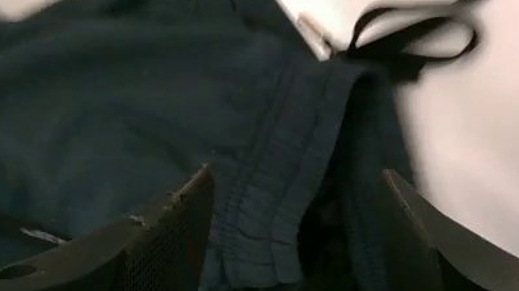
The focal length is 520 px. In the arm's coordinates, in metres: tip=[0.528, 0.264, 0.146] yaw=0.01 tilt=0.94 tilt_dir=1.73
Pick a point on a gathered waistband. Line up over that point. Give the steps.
Gathered waistband: pixel (277, 182)
Spot straight below the gripper: (346, 162)
Error right in the picture: about -0.028 m
Error up in the picture: about -0.009 m
Picture right, in the arm's axes = (cos(yaw), sin(yaw)) = (cos(0.01), sin(0.01)) = (1.000, 0.010)
Picture up, in the arm's axes = (-sin(yaw), cos(yaw)) = (-0.010, 1.000)
Move = error right * picture right + error up * picture up = -0.028 * (1.000, 0.010) + (-0.009) * (-0.010, 1.000) = (-0.028, -0.009) m
New position = tip + move = (0.528, 0.264) + (-0.028, -0.009) = (0.500, 0.255) m
Length of the move = sqrt((-0.028)^2 + (-0.009)^2) = 0.029 m
Lined up already (within 0.02 m)? 0.029 >= 0.02, so no
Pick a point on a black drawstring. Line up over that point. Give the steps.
Black drawstring: pixel (421, 32)
Spot straight below the gripper: (346, 162)
Error right in the picture: about 0.037 m
Error up in the picture: about 0.067 m
Picture right, in the arm's axes = (cos(yaw), sin(yaw)) = (cos(0.01), sin(0.01)) = (1.000, 0.010)
Picture up, in the arm's axes = (-sin(yaw), cos(yaw)) = (-0.010, 1.000)
Move = error right * picture right + error up * picture up = 0.037 * (1.000, 0.010) + 0.067 * (-0.010, 1.000) = (0.036, 0.067) m
New position = tip + move = (0.528, 0.264) + (0.036, 0.067) = (0.564, 0.331) m
Length of the move = sqrt(0.036^2 + 0.067^2) = 0.076 m
Lined up already (within 0.02 m)? 0.076 >= 0.02, so no
